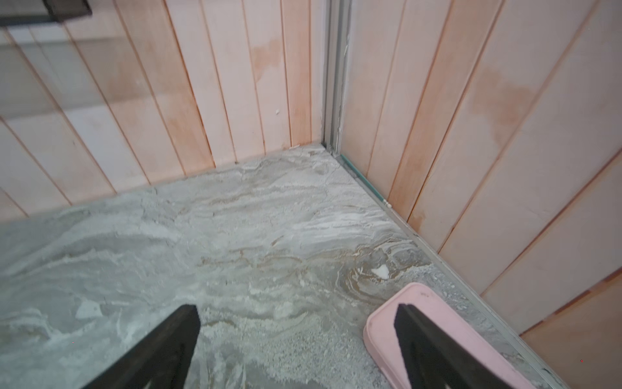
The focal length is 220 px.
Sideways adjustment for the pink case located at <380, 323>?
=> right 3.1 in
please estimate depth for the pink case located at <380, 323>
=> 8.3 in
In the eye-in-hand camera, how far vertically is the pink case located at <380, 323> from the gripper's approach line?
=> down 4.5 in
